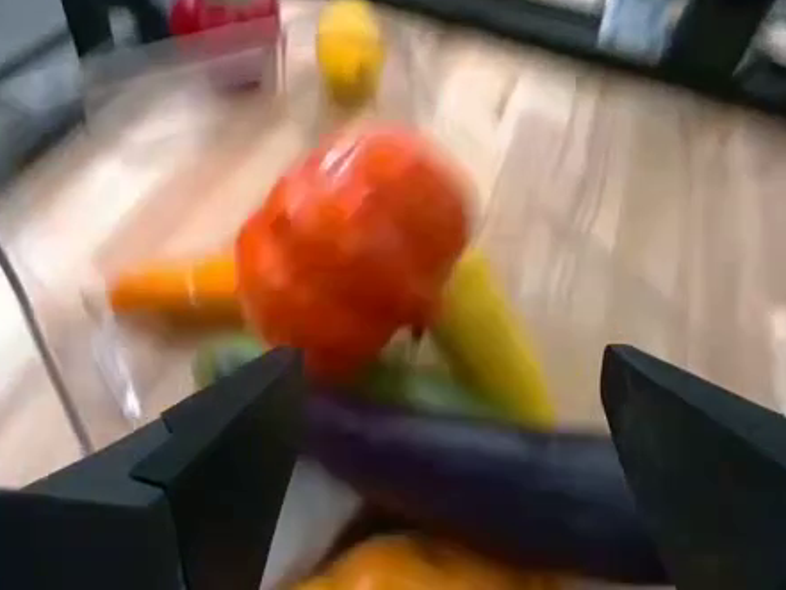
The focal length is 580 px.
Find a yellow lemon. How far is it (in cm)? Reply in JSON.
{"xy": [352, 40], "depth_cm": 37.0}
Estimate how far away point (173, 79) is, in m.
0.385
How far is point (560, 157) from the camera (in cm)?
38.3
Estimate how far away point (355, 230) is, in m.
0.167
